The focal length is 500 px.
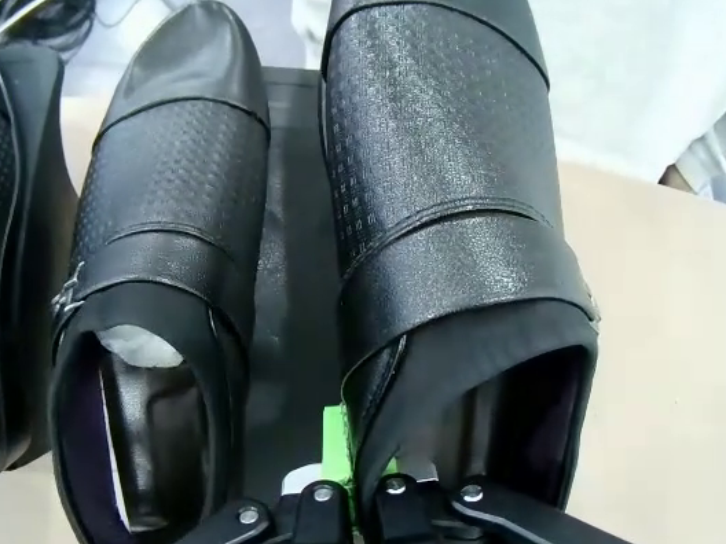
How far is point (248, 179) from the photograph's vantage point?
19.6cm

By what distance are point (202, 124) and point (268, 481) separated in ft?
0.567

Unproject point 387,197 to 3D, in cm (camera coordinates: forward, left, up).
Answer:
(12.4, -0.6, 1.9)

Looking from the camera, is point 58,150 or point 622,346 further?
point 622,346

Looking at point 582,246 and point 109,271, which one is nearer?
point 109,271

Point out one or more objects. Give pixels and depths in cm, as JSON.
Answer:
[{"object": "taller shoe", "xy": [450, 216], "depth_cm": 11.5}, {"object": "loafer", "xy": [162, 286], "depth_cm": 15.1}]

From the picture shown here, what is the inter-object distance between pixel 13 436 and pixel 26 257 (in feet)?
0.314

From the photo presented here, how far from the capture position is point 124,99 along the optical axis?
0.670ft

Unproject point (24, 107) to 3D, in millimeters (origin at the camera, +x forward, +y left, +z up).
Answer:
(215, 183, 90)

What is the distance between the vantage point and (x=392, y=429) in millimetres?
103

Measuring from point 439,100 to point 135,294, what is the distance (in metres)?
0.109

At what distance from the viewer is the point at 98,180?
0.602 ft

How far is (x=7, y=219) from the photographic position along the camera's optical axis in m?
0.201

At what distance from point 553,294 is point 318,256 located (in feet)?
0.505

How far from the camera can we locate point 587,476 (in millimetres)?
331

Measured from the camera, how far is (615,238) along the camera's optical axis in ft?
1.255

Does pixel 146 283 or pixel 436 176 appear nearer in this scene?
pixel 436 176

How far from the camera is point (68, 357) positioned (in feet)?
0.465
